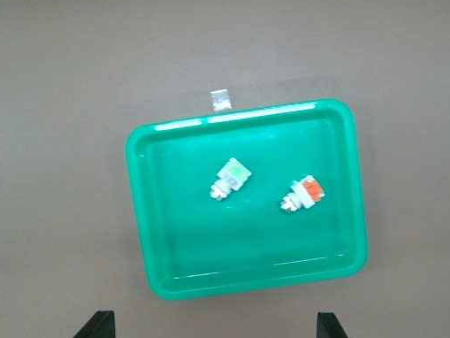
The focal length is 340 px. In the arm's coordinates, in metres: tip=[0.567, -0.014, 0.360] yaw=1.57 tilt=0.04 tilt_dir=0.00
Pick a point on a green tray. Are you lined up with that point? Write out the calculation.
Green tray: at (207, 246)
Going straight down, the gripper lands at: (232, 200)
Error right in the image: about -0.041 m
Error up in the image: about -0.071 m
Image right, in the arm's axes = (cos(yaw), sin(yaw)) = (cos(1.57), sin(1.57)) = (0.001, 1.000)
Image up, in the arm's axes = (-sin(yaw), cos(yaw)) = (-1.000, 0.001)
Move = error right * image right + error up * image up = -0.041 * (0.001, 1.000) + (-0.071) * (-1.000, 0.001) = (0.071, -0.041) m
Goal = tip + move = (0.567, -0.014) + (0.071, -0.041) = (0.638, -0.055) m
Distance to move = sqrt(0.071^2 + (-0.041)^2) = 0.082 m
Lined up (within 0.02 m)? 0.082 >= 0.02, so no
